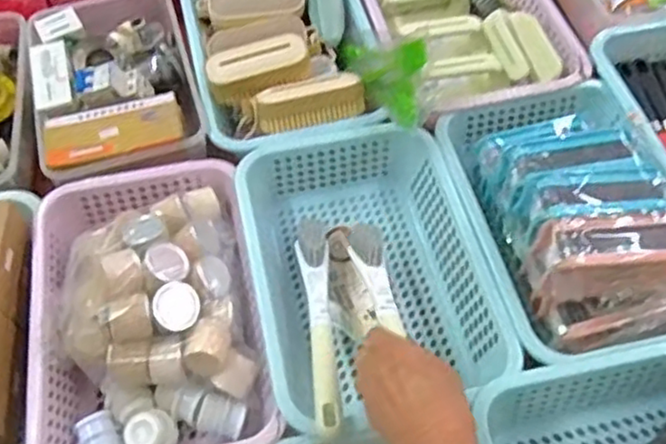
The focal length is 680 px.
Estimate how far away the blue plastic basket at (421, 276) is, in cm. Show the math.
Opposite edges: (245, 156), (310, 431)
Physical size ≈ 29.2 cm
Apparent size = √((310 − 245)² + (431 − 156)²) = 283 px
Distance = focal length × physical size / apparent size = 680 × 29.2 / 283 = 70.2 cm
